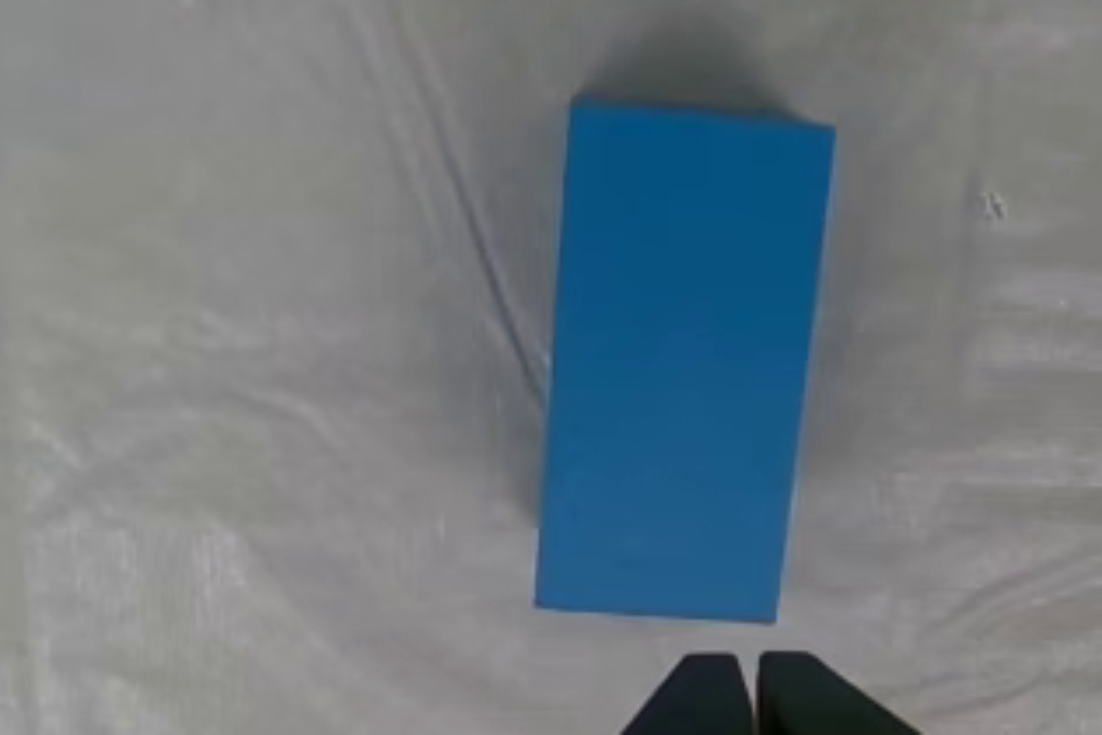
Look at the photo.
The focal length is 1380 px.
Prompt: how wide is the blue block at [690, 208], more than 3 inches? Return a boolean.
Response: false

